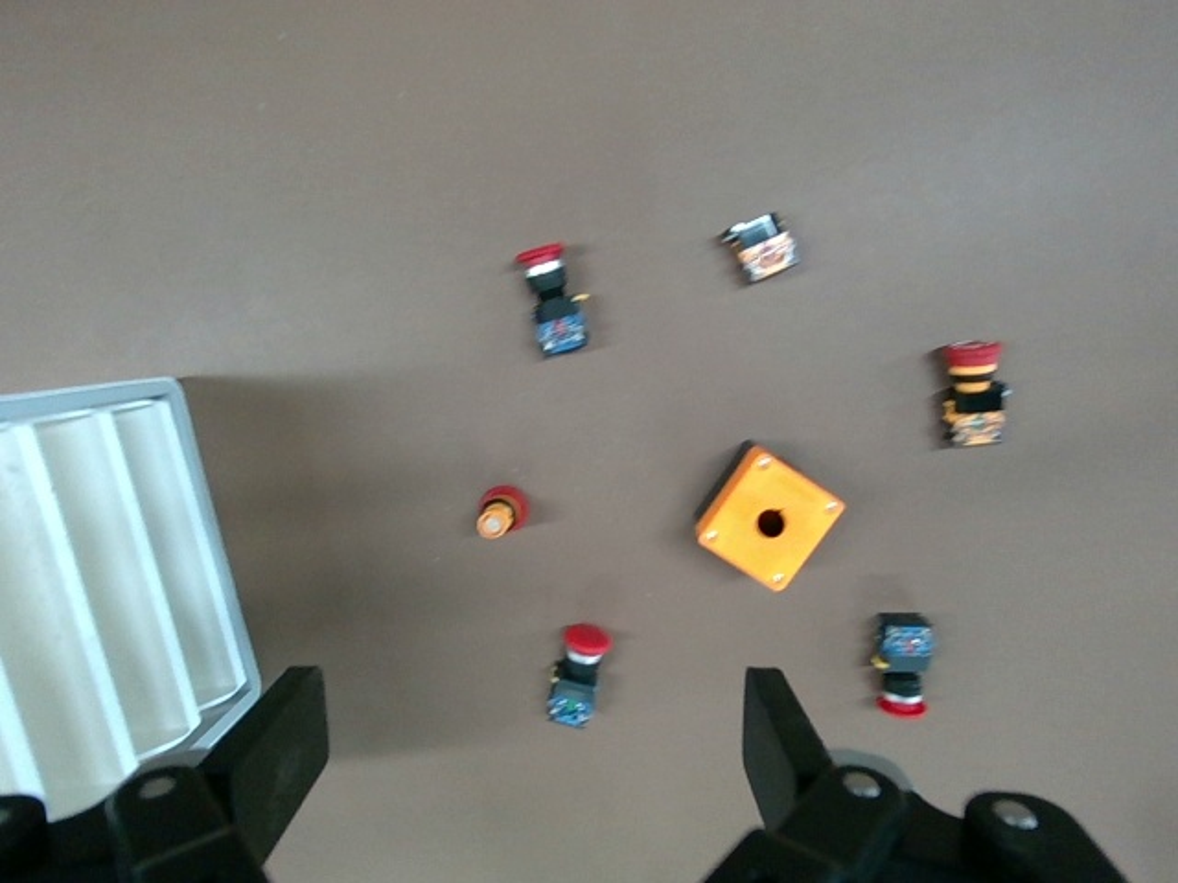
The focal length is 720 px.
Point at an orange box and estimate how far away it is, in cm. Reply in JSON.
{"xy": [766, 516], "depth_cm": 51.2}
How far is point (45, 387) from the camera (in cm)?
57.8
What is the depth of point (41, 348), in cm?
57.3
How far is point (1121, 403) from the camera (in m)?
0.532
